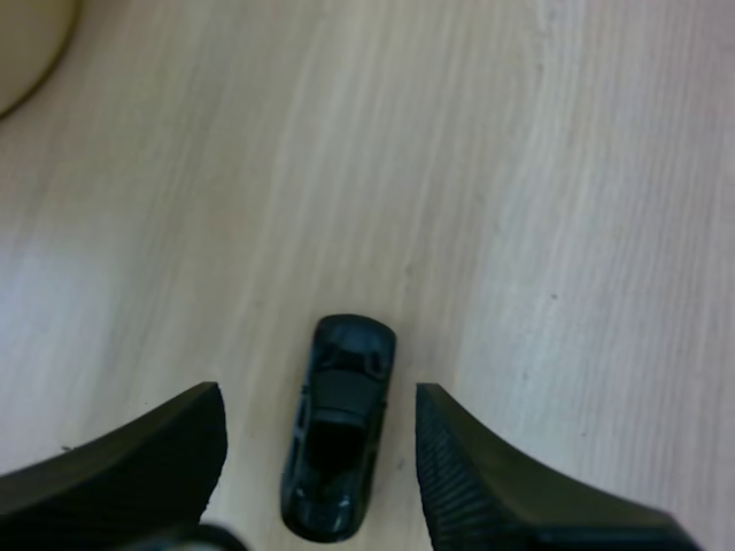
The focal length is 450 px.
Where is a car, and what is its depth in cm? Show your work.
Pixel: (339, 449)
Opposite edges: (295, 420), (380, 437)
Size in the image = √((380 − 295)² + (437 − 420)²) = 87 px
Actual size ≈ 2.6 cm
Depth = focal length × actual size / size in the image = 450 × 2.6 / 87 = 13.4 cm
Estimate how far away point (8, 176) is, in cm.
16.0
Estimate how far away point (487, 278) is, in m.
0.158
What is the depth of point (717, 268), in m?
0.160
